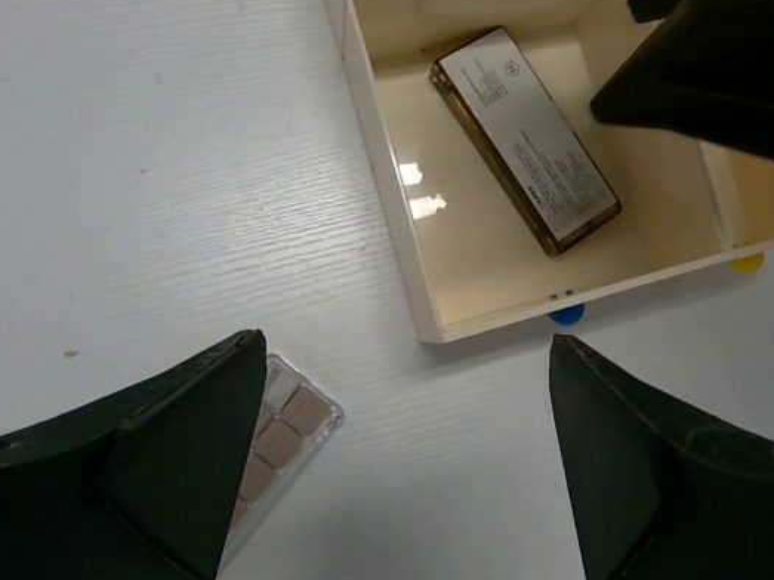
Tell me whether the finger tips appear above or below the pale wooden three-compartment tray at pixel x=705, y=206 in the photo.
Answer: Below
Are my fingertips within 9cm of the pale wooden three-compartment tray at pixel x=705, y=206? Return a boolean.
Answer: False
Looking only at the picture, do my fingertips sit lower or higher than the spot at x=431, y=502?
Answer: Higher
